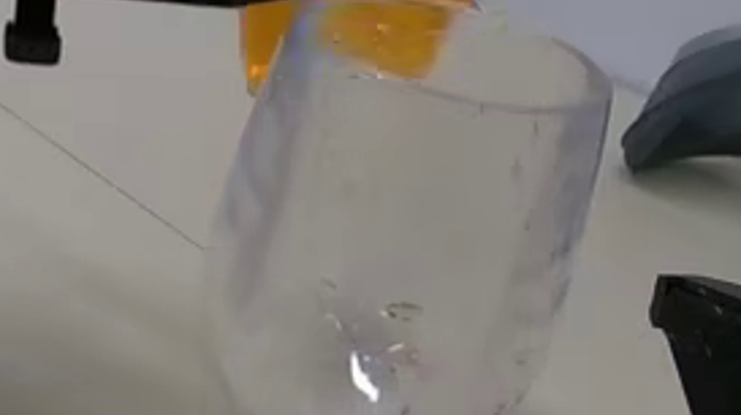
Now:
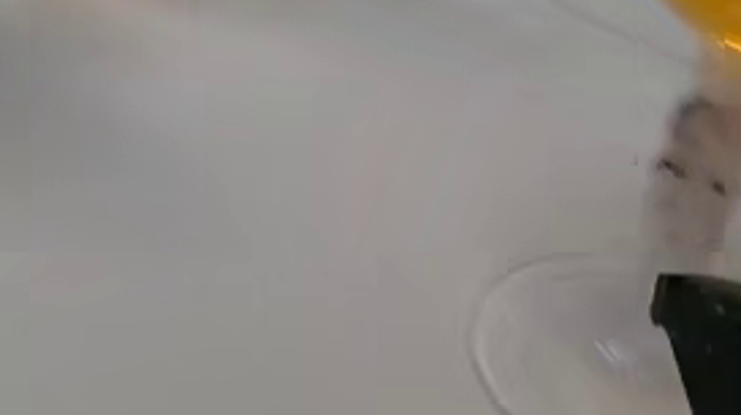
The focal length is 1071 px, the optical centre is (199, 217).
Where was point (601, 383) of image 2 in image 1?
out of view
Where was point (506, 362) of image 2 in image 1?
out of view
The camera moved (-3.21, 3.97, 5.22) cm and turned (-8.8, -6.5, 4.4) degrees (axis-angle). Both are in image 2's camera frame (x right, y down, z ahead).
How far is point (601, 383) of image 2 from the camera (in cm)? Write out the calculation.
Match in image 1: out of view, so can't triangulate
Depth by eye ≈ 22.8 cm
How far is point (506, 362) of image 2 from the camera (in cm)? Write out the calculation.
Match in image 1: out of view, so can't triangulate
Depth by eye ≈ 23.2 cm
